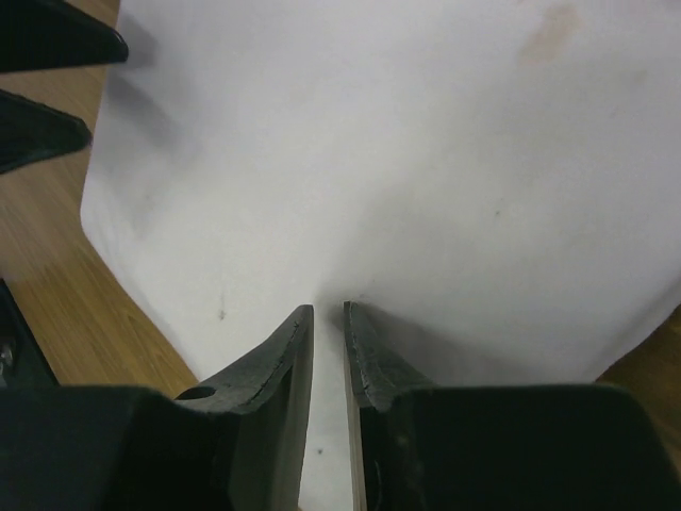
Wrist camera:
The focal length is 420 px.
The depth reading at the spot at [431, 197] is 14 cm.
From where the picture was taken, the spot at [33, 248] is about 44 cm away.
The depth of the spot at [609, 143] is 11 cm.
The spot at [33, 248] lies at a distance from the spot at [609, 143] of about 52 cm.
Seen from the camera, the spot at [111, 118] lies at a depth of 25 cm.
